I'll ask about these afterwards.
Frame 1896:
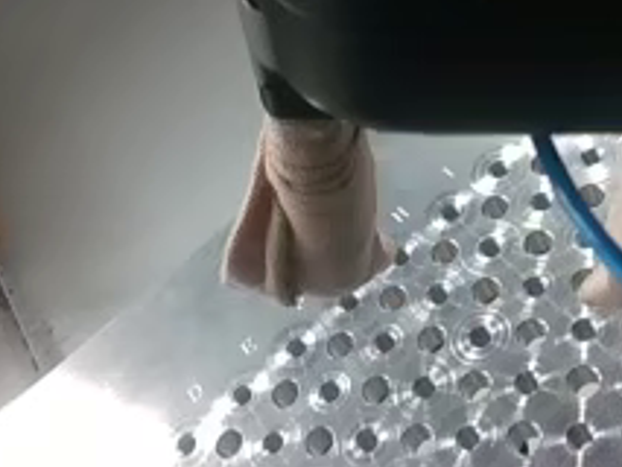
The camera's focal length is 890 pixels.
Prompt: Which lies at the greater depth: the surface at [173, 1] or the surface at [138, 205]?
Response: the surface at [173, 1]

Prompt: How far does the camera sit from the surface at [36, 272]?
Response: approximately 1.50m

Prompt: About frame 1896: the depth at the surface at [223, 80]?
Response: approximately 1.57m

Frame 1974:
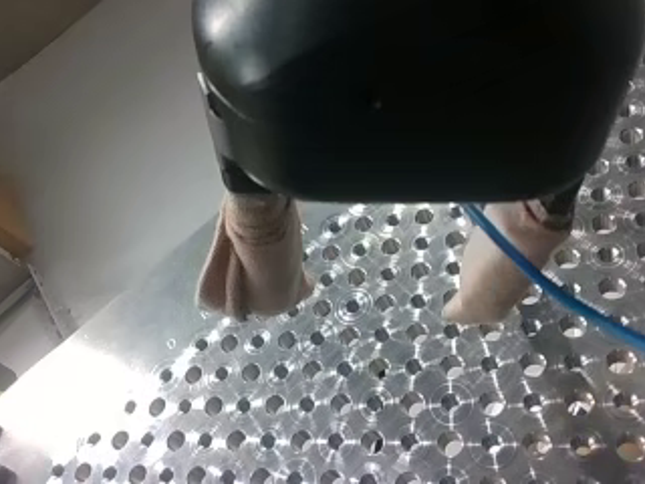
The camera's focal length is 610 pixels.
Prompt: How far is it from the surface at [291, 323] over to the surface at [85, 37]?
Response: approximately 2.13m

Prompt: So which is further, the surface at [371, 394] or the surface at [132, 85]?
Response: the surface at [132, 85]

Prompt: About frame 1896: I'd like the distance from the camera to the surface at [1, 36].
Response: approximately 2.05m

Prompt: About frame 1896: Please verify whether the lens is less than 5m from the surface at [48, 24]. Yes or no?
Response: yes

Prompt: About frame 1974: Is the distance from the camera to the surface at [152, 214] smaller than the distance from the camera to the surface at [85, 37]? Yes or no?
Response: yes

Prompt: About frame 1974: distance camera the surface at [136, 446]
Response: approximately 0.26m

